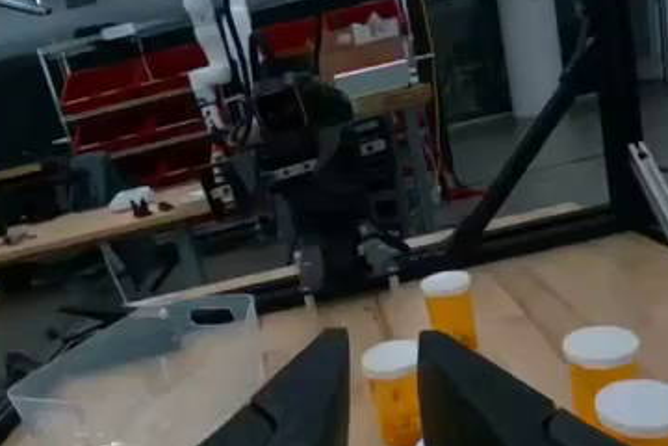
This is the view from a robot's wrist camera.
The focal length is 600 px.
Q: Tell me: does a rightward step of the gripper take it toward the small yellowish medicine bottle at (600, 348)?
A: yes
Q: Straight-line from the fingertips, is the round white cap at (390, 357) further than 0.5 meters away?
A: no
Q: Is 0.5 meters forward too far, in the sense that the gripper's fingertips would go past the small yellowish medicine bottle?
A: yes
